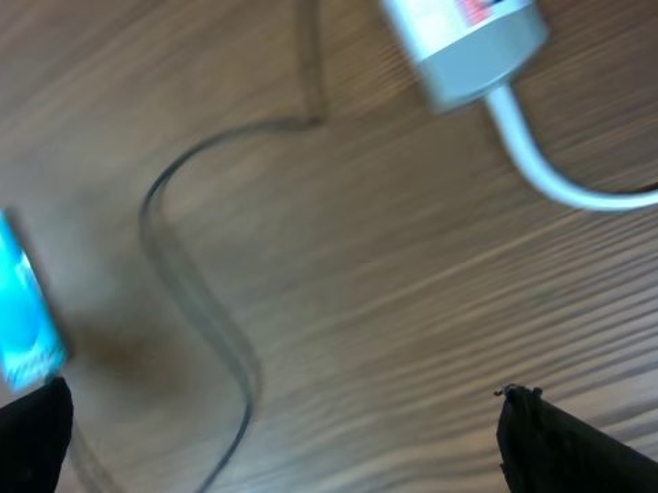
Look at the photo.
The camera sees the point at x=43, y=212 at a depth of 35 cm.
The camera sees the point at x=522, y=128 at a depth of 28 cm.
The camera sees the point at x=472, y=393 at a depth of 31 cm.
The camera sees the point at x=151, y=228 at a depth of 34 cm.
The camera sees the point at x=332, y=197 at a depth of 31 cm.
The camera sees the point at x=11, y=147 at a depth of 36 cm.
